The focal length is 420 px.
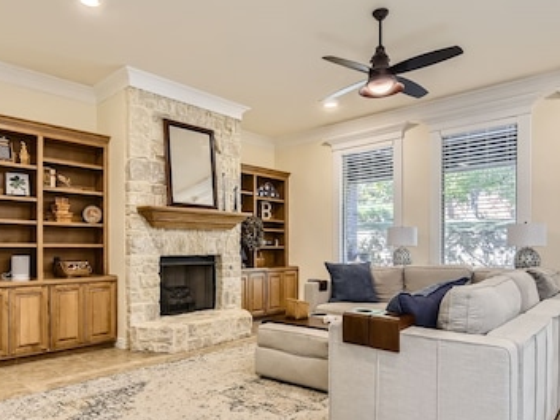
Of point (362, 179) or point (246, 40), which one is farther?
point (362, 179)

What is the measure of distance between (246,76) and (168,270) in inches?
99.3

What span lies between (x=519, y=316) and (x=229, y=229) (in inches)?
155

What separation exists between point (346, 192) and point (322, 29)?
326 centimetres

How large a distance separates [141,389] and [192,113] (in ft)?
11.5

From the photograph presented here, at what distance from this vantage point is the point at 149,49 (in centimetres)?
437

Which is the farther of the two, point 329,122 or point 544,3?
point 329,122

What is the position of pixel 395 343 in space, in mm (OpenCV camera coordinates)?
(564, 663, 2055)

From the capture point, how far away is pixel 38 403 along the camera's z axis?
2.91 metres

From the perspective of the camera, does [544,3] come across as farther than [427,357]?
Yes

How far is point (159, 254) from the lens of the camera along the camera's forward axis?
4.97 m

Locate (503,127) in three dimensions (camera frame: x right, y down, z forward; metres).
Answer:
(2.72, -0.97, 5.50)

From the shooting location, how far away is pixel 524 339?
6.41 ft

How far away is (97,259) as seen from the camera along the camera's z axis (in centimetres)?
512

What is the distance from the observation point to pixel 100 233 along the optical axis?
511cm

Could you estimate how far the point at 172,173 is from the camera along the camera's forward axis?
16.9ft

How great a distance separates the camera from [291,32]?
410cm

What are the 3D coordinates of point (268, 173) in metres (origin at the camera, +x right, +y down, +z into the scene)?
(-0.21, -0.57, 7.22)

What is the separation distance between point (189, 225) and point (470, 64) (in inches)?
143

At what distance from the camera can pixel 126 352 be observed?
446 cm

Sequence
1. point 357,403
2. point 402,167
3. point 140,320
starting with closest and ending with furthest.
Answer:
point 357,403 < point 140,320 < point 402,167

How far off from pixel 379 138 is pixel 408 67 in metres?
2.86

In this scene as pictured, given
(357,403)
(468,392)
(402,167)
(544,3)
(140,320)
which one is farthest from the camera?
(402,167)
